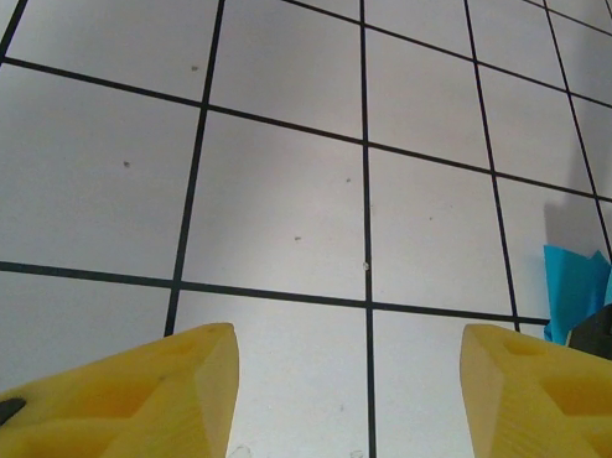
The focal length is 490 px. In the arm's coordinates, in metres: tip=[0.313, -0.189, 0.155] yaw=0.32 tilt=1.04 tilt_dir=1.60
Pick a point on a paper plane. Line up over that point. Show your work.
Paper plane: at (572, 292)
Where the gripper would land: (197, 400)
Error right in the image ≈ 0.232 m
Error up in the image ≈ 0.072 m
Image right, in the arm's axes = (cos(yaw), sin(yaw)) = (cos(0.32), sin(0.32)) = (0.949, 0.315)
Image up, in the arm's axes = (-sin(yaw), cos(yaw)) = (-0.315, 0.949)
Move = error right × image right + error up × image up = 0.232 × (0.949, 0.315) + 0.072 × (-0.315, 0.949) = (0.197, 0.141) m
Target = tip + move = (0.313, -0.189) + (0.197, 0.141) = (0.510, -0.048) m
Distance to move = √(0.197² + 0.141²) = 0.242 m
Already lined up (within 0.02 m)? 0.242 ≥ 0.02, so no
